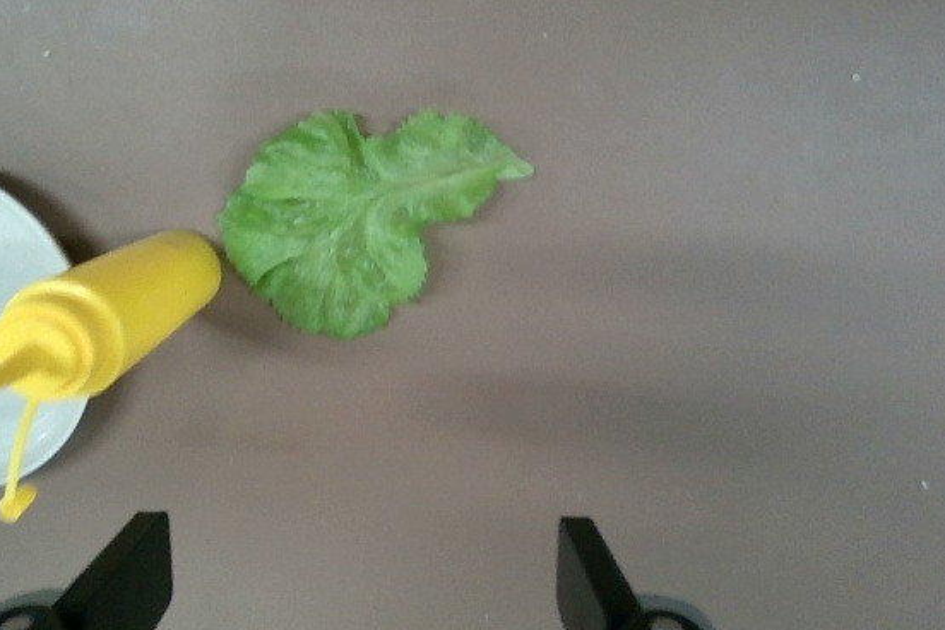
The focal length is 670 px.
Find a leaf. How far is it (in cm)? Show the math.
Position in the image: (334, 202)
Edge pixels: (267, 297), (439, 114)
Size in the image = √((439 - 267)² + (297 - 114)²) = 251 px
Physical size ≈ 14.0 cm
Depth = focal length · physical size / size in the image = 670 · 14.0 / 251 = 37.4 cm
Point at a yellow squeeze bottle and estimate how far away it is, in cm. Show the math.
Position in the image: (69, 334)
Edge pixels: (13, 299), (109, 384)
Size in the image = √((109 - 13)² + (384 - 299)²) = 128 px
Physical size ≈ 4.6 cm
Depth = focal length · physical size / size in the image = 670 · 4.6 / 128 = 24.1 cm
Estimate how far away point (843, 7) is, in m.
0.342
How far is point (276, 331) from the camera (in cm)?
39.0
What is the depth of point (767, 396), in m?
0.392
